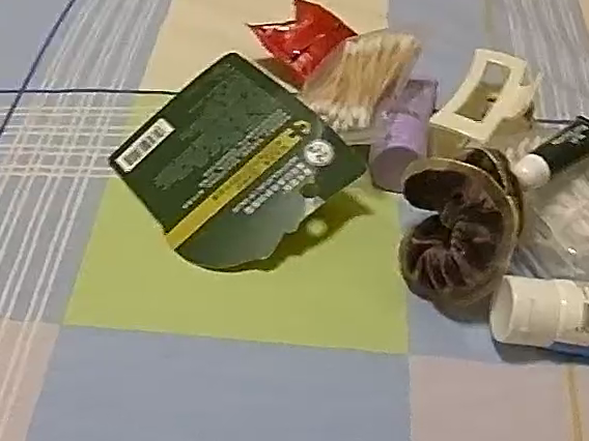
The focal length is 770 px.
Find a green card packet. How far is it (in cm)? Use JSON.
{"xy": [230, 167], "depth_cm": 35.4}
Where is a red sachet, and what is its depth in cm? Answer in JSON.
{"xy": [300, 45], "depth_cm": 41.6}
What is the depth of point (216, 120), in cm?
36.9
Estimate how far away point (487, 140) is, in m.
0.355
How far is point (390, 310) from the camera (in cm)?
32.2
